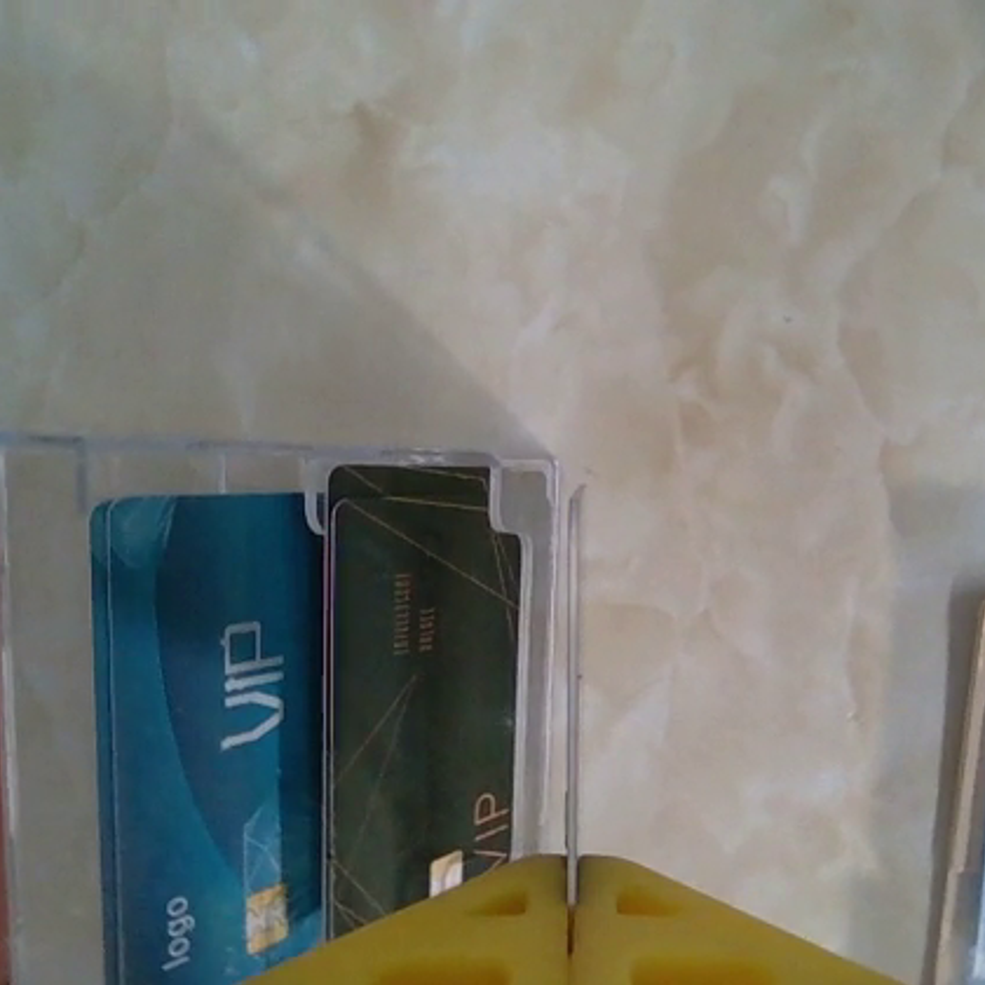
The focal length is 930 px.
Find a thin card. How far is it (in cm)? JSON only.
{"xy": [425, 580], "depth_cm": 16.7}
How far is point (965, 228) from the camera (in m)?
0.17
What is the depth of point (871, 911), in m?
0.19
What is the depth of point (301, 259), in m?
0.20
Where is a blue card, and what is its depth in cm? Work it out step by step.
Location: (207, 580)
Endpoints: (98, 771), (323, 764)
Size in the image = √((323 - 98)² + (771 - 764)²) = 225 px
True size ≈ 3.6 cm
Distance from the camera = focal length × true size / size in the image = 930 × 3.6 / 225 = 14.9 cm
